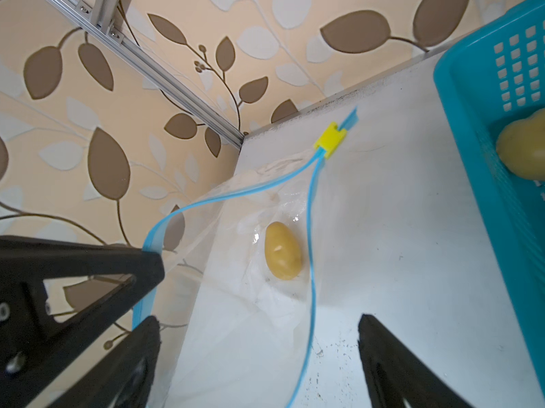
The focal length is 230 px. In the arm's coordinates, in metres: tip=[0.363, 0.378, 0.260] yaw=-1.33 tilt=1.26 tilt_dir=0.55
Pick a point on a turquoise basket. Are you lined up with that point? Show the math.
Turquoise basket: at (506, 72)
Going straight down, the gripper lands at: (422, 364)
Gap right in the picture ≈ 0.184 m
Gap up in the picture ≈ 0.220 m
Picture right, in the arm's axes = (cos(yaw), sin(yaw)) = (cos(-1.33), sin(-1.33)) = (0.238, -0.971)
Picture up, in the arm's axes = (-sin(yaw), cos(yaw)) = (0.971, 0.238)
Move = gap right * picture right + gap up * picture up = 0.184 * (0.238, -0.971) + 0.220 * (0.971, 0.238) = (0.257, -0.126) m
Goal = tip + move = (0.363, 0.378) + (0.257, -0.126) = (0.620, 0.252) m
Length of the move = sqrt(0.257^2 + (-0.126)^2) = 0.286 m
Lined up (within 0.02 m)? 0.286 >= 0.02, so no
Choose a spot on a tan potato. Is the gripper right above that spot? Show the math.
Tan potato: at (529, 148)
Going straight down, the gripper lands at: (422, 364)
Gap right in the picture ≈ 0.158 m
Gap up in the picture ≈ 0.141 m
Picture right, in the arm's axes = (cos(yaw), sin(yaw)) = (cos(-1.33), sin(-1.33)) = (0.238, -0.971)
Picture up, in the arm's axes = (-sin(yaw), cos(yaw)) = (0.971, 0.238)
Move = gap right * picture right + gap up * picture up = 0.158 * (0.238, -0.971) + 0.141 * (0.971, 0.238) = (0.175, -0.120) m
Goal = tip + move = (0.363, 0.378) + (0.175, -0.120) = (0.538, 0.258) m
Length of the move = sqrt(0.175^2 + (-0.120)^2) = 0.212 m
Lined up (within 0.02 m)? 0.212 >= 0.02, so no
